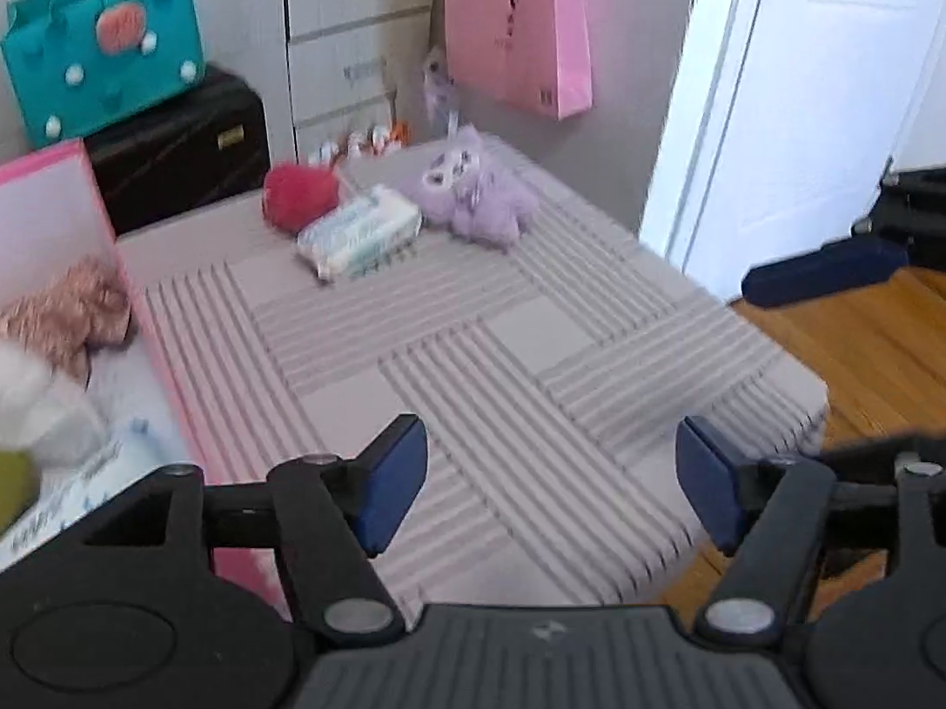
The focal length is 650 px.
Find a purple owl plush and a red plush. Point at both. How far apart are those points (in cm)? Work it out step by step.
Purple owl plush: at (466, 190), depth ≈ 46.3 cm
Red plush: at (302, 194), depth ≈ 44.3 cm
Difference in the image plane ≈ 11.8 cm
Depth difference = 46.3 - 44.3 = 2.0 cm
Total distance = sqrt(difference in the image plane^2 + depth difference^2) = sqrt(11.8^2 + 2.0^2) = 12.0 cm
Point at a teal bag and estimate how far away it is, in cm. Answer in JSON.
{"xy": [103, 44], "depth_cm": 68.6}
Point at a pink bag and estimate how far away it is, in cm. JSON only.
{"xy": [514, 2], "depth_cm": 101.4}
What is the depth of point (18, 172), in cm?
29.5
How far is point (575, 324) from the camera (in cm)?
41.6
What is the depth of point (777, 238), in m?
1.418
